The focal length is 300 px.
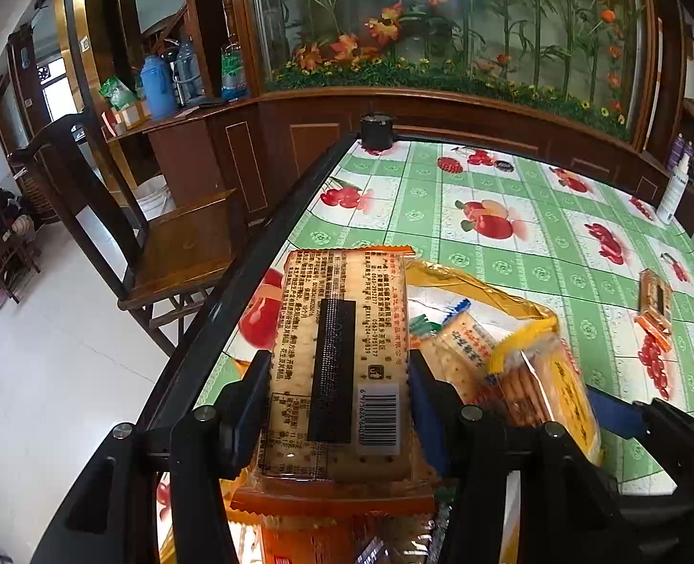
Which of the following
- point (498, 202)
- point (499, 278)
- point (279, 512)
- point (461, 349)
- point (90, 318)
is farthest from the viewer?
point (90, 318)

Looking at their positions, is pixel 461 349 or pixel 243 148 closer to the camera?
pixel 461 349

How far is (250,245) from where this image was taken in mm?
309

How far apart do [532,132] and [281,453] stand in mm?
1319

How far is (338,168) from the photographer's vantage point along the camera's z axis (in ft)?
1.410

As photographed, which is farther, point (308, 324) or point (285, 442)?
point (308, 324)

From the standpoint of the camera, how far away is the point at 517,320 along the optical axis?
0.693 ft

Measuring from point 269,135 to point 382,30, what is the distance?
687 millimetres

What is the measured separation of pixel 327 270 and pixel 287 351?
4.0 centimetres

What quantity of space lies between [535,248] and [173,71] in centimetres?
163.2

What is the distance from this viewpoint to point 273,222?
33.4cm

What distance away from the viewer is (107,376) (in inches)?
39.07

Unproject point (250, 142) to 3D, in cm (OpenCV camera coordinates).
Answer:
(-43.9, -64.1, 119.5)

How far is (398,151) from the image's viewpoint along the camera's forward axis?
0.479 meters

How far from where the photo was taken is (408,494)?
0.076 meters

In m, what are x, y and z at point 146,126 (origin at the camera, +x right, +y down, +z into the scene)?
(-1.015, -0.792, 1.086)

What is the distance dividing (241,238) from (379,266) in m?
0.766

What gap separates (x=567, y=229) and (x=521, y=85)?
0.973 m

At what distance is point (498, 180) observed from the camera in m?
0.406

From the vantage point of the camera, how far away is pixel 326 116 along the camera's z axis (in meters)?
1.093

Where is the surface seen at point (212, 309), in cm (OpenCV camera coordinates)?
(-12.2, 2.5, 24.9)

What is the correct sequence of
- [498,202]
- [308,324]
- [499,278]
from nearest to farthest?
[308,324]
[499,278]
[498,202]

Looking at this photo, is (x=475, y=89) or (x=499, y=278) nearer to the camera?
(x=499, y=278)
